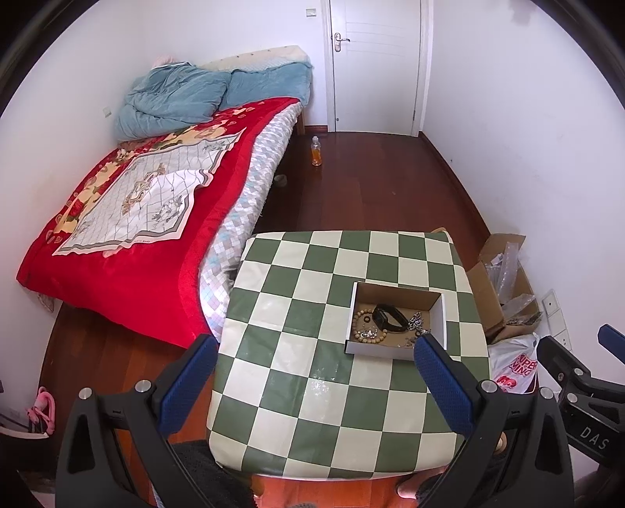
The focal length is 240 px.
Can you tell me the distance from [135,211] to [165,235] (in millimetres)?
349

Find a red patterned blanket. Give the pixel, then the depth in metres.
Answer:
[129, 242], 0.591 metres

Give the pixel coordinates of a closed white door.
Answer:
[375,63]

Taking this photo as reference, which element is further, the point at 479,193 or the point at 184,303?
the point at 479,193

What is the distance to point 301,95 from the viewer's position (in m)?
1.579

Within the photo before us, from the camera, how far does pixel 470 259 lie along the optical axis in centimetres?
112.6

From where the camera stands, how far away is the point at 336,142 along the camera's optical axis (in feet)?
6.666

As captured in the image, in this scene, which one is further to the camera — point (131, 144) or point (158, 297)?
point (131, 144)

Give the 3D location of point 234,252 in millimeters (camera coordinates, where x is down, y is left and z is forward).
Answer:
(-35, 221, 638)

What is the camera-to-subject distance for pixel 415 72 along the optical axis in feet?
5.062

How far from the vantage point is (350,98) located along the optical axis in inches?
73.78

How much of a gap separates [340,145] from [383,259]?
1751 mm

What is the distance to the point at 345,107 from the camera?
1956 mm

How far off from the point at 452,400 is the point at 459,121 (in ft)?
6.306

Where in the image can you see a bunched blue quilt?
(172, 98)

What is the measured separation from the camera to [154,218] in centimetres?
67.1

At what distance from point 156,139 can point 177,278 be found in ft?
5.147

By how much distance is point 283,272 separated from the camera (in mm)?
571

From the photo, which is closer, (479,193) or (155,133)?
(479,193)

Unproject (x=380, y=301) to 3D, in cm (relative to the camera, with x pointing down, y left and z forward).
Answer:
(7.6, -13.8, 48.7)
